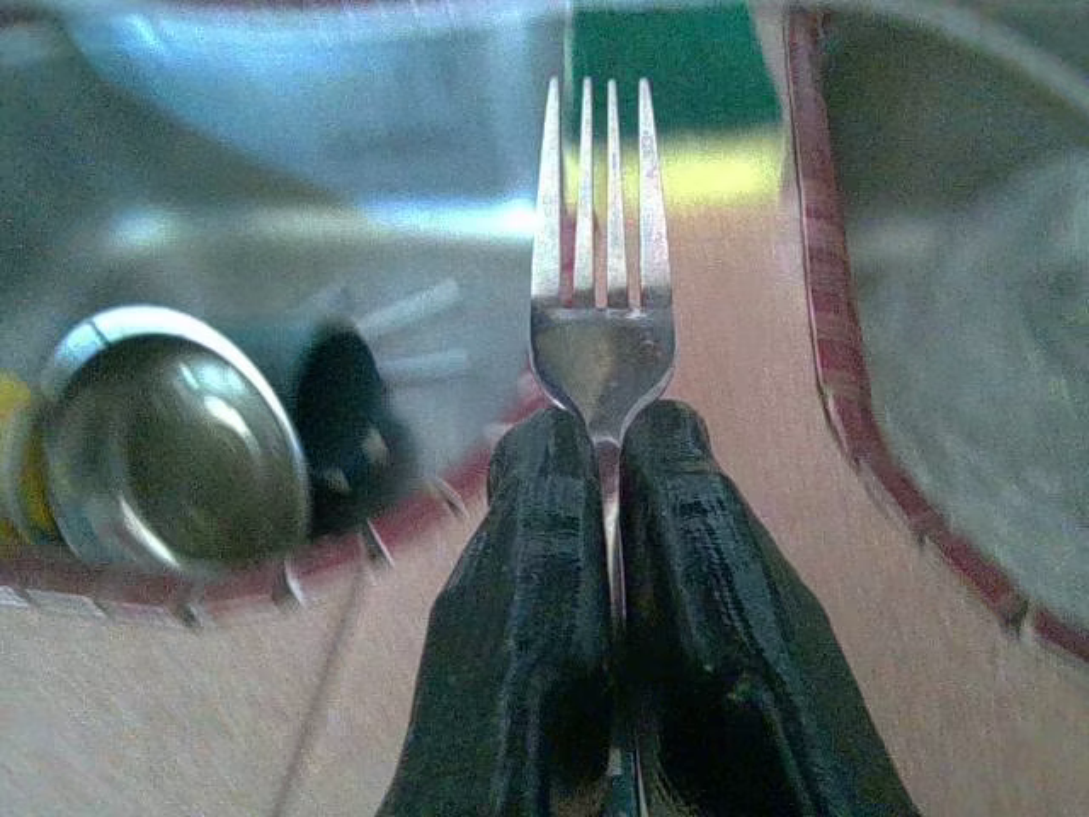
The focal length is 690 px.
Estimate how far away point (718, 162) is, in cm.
20.1
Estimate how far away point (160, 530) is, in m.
0.306
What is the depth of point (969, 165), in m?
0.336
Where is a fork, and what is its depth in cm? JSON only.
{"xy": [599, 322], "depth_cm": 11.6}
